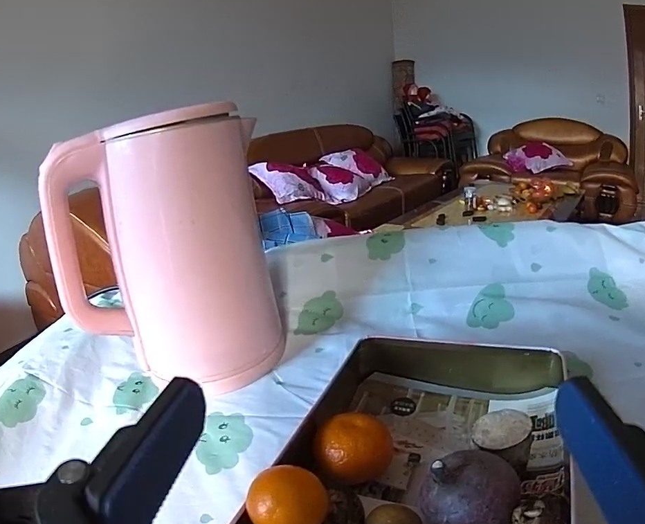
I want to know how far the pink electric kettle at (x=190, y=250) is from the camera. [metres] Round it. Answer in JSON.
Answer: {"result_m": 0.31}
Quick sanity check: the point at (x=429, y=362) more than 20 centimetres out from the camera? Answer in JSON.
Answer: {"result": true}
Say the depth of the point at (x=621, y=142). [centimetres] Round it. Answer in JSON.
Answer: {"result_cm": 302}
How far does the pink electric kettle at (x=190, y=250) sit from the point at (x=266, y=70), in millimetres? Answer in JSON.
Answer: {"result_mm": 3152}
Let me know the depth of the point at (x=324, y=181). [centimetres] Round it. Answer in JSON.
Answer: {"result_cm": 272}
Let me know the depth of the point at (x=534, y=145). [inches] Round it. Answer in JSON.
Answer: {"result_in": 128}
